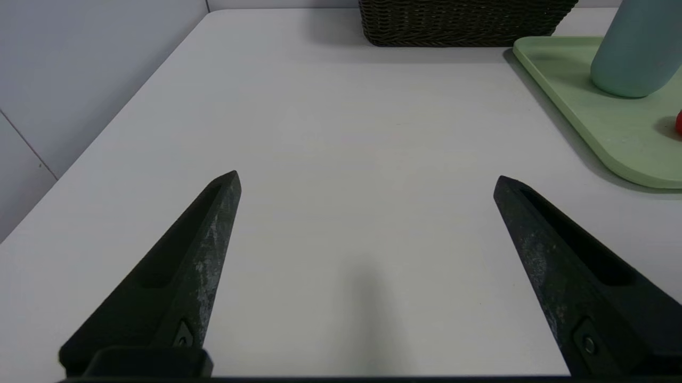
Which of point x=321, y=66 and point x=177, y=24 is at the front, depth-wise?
Point x=321, y=66
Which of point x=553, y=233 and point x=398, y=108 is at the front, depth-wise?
Point x=553, y=233
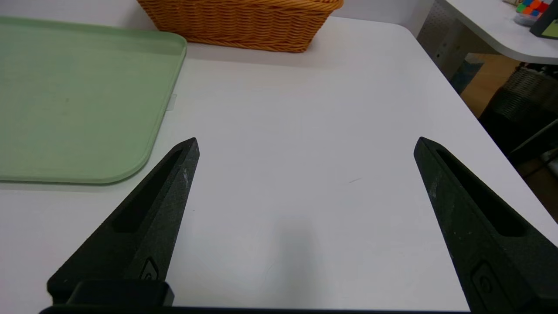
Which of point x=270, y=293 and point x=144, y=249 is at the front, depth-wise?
Point x=144, y=249
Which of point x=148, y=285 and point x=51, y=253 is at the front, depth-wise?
Point x=148, y=285
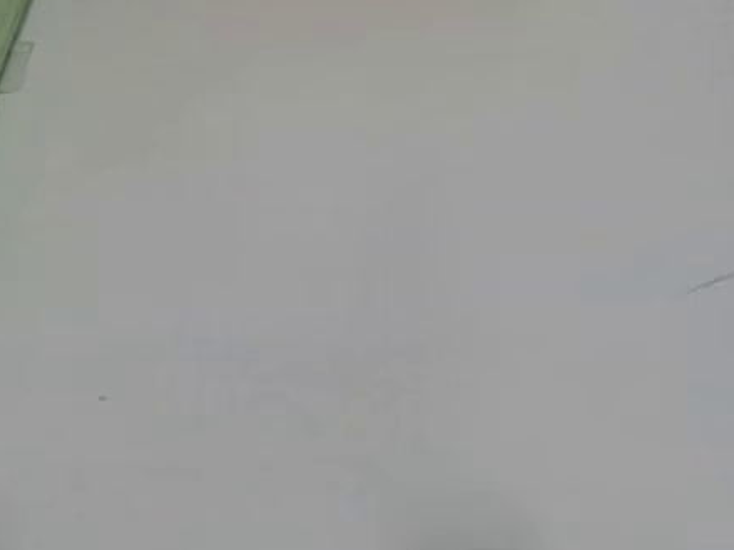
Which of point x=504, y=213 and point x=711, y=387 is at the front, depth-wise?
Point x=711, y=387
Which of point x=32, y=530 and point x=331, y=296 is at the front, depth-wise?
Point x=32, y=530
